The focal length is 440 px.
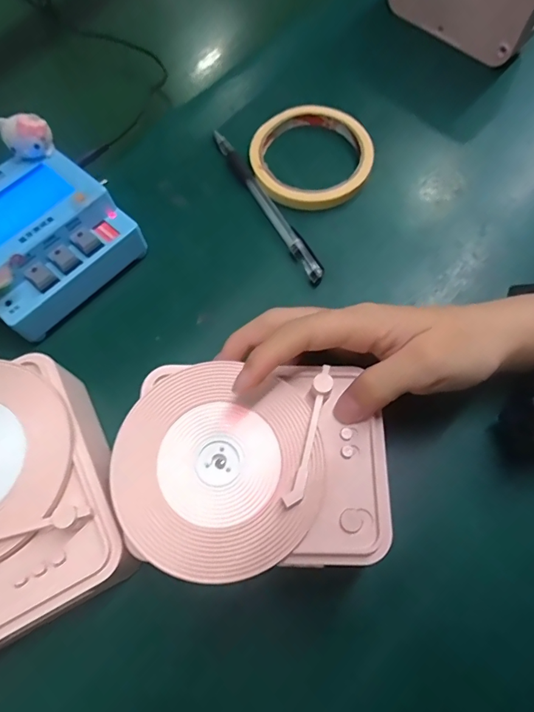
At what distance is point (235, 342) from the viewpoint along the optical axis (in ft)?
0.81

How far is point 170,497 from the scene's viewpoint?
0.675ft

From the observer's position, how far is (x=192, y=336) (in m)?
0.30

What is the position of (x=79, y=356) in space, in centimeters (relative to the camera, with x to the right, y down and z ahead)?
(-12.6, 0.1, 29.6)

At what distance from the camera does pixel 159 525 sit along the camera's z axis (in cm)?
20.1

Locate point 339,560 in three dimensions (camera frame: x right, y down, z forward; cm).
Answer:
(3.3, 9.4, 20.1)

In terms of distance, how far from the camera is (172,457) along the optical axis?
21.2 cm

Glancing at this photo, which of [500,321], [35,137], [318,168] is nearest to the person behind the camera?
[500,321]

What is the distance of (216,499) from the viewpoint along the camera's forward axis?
0.21 m

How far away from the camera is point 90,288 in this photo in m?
0.29

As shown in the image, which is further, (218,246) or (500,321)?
(218,246)

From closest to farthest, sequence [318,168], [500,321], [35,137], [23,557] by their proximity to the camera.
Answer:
[23,557]
[500,321]
[35,137]
[318,168]

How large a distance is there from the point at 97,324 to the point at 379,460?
0.682 feet

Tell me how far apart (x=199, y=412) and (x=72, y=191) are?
174 mm

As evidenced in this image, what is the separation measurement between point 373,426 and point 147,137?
0.32 metres

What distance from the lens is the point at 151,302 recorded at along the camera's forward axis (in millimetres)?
311

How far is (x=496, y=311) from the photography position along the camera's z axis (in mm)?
233

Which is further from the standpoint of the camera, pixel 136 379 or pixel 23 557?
pixel 136 379

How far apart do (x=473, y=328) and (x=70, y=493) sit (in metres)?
0.21

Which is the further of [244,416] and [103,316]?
[103,316]

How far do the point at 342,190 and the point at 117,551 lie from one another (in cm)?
27.1

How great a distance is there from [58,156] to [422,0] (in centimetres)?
33.6

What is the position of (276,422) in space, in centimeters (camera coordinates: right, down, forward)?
(0.5, 3.3, 21.9)
